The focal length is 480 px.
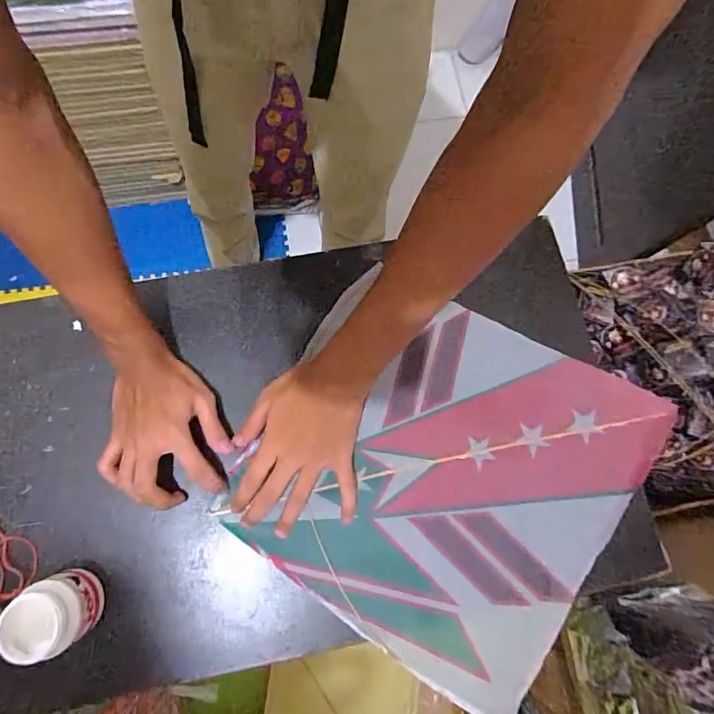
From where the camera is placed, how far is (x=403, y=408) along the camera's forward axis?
1.697ft

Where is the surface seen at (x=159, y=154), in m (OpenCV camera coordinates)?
(-0.459, -0.469, 1.056)

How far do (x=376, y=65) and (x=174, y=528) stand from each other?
1.823 feet

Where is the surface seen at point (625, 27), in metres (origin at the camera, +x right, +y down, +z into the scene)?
(0.131, -0.163, 0.247)

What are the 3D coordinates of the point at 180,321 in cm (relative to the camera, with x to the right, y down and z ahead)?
(-19.7, -4.0, 51.4)

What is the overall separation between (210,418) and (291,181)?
859 millimetres

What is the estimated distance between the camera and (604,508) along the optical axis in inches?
19.21

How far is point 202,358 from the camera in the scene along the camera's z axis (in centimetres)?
51.6

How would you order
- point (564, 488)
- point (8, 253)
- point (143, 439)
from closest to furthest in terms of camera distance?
1. point (143, 439)
2. point (564, 488)
3. point (8, 253)

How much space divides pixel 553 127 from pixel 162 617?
1.657 feet

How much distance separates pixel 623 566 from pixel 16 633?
1.921 feet

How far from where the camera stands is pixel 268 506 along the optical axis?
45.5 cm

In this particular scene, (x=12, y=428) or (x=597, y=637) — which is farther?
(x=597, y=637)

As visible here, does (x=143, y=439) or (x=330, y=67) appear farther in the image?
(x=330, y=67)

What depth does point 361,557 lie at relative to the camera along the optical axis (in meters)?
0.470

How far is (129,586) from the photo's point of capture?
1.477ft

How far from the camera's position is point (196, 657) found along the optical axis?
0.436 m

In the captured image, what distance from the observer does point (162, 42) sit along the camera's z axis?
0.525 m

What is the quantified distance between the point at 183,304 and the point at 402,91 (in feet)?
1.214

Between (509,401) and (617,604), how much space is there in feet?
0.803

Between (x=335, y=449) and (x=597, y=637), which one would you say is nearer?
(x=335, y=449)

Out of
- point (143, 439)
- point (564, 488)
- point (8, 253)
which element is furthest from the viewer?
point (8, 253)

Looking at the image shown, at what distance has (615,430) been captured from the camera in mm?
507
